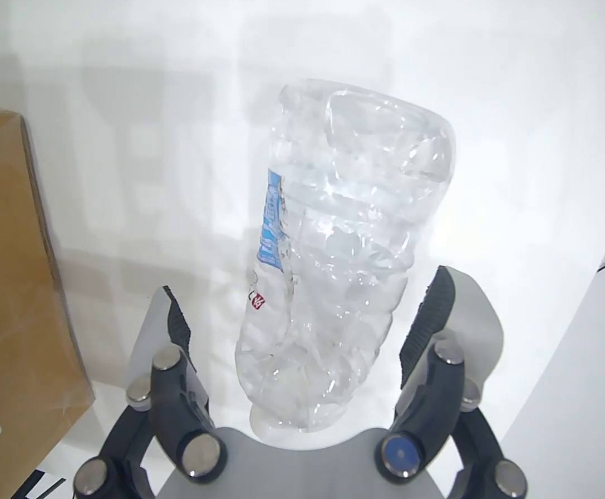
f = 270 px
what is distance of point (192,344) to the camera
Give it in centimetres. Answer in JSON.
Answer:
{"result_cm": 19.6}
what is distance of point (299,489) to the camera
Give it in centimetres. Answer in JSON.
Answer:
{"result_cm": 5.0}
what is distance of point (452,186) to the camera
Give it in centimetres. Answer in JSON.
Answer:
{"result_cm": 13.3}
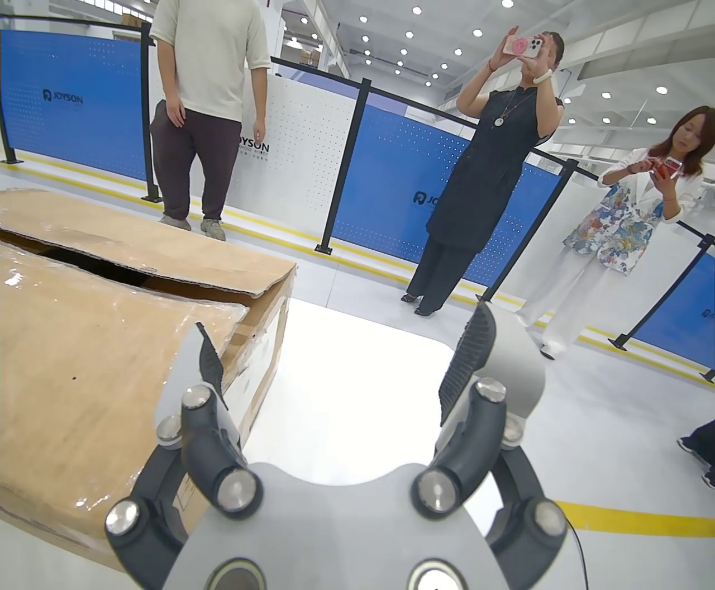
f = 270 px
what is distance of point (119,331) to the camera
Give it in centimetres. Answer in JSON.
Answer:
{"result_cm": 15.2}
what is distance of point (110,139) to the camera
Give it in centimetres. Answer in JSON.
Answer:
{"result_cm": 196.4}
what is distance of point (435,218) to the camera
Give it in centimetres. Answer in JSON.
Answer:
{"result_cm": 153.2}
